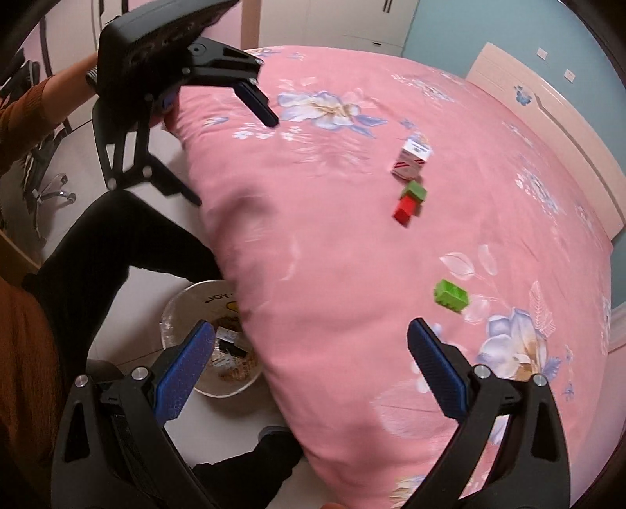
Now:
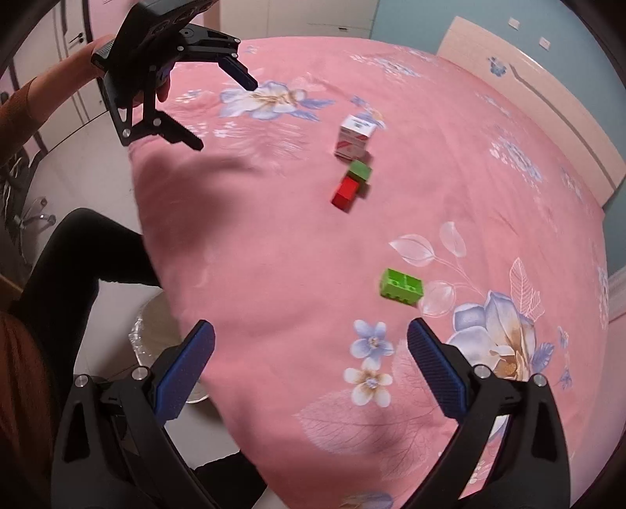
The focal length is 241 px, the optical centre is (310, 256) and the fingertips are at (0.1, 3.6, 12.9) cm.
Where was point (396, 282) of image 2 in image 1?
[449, 291]
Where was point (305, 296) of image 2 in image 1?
[380, 297]
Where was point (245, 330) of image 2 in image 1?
[327, 324]
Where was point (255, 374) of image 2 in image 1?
[336, 365]
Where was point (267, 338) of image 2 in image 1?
[346, 333]
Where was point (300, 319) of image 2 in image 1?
[374, 317]
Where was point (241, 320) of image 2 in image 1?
[324, 314]
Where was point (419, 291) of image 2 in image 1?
[466, 301]
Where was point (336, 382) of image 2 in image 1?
[405, 373]
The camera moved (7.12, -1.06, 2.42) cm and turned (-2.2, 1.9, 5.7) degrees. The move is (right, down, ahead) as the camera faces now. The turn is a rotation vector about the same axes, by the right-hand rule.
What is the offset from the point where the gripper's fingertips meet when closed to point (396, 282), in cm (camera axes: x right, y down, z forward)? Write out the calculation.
Same point in image 1: (449, 291)
Lens distortion: too large to triangulate
Depth: about 22.9 cm
Right of the camera: about 8.7 cm
Down from the camera: about 2.6 cm
From the fingertips = (right, down, depth) - fingertips = (8.7, 2.6, 22.9) - (0.1, 3.6, 12.9) = (8.6, -1.0, 10.0) cm
If I closed now, would that point be between the fingertips? no
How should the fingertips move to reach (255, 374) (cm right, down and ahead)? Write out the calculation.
Same point in image 1: (336, 365)
Lens distortion: too large to triangulate
Depth: about 17.8 cm
Right of the camera: about -4.6 cm
Down from the camera: about 9.8 cm
From the fingertips = (right, down, depth) - fingertips = (-4.6, 9.8, 17.8) - (0.1, 3.6, 12.9) = (-4.7, 6.2, 4.9) cm
If I closed now, would that point be between the fingertips? no
